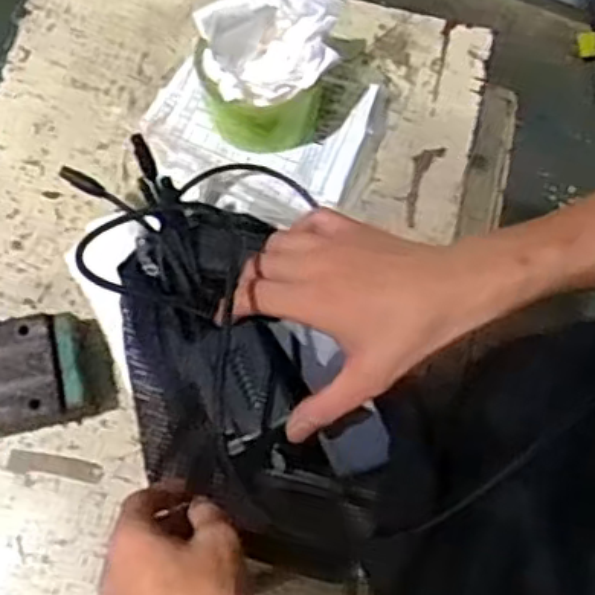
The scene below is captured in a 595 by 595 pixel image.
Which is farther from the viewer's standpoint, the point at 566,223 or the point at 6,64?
the point at 6,64

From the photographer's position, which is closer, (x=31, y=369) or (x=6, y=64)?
(x=31, y=369)

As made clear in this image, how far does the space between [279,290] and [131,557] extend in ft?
0.53

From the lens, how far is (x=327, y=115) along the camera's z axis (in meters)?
0.66

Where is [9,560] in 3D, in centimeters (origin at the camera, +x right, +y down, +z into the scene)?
(-19.3, 17.5, 58.4)

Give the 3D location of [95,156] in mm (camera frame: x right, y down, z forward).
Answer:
(-156, -109, 652)

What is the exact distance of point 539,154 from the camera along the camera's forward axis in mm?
1625

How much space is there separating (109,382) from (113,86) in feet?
0.77

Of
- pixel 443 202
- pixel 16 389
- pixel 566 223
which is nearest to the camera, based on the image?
pixel 566 223

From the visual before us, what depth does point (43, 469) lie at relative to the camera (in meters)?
0.60

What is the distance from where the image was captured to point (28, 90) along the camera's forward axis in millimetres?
666

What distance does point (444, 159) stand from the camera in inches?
26.02

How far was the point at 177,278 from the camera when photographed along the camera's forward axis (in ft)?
1.92

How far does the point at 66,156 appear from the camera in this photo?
65.3 cm

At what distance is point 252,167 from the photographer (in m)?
0.64

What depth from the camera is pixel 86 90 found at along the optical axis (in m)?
0.67

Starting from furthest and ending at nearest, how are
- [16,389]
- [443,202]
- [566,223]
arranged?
[443,202], [16,389], [566,223]

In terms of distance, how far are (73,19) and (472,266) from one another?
0.41 meters

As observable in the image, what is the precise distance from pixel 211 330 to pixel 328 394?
95 mm

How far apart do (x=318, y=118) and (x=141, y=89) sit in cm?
14.4

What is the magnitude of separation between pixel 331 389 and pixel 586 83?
4.388ft

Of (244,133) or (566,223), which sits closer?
(566,223)

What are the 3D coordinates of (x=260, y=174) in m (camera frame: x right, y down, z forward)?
(-0.028, -0.093, 0.643)
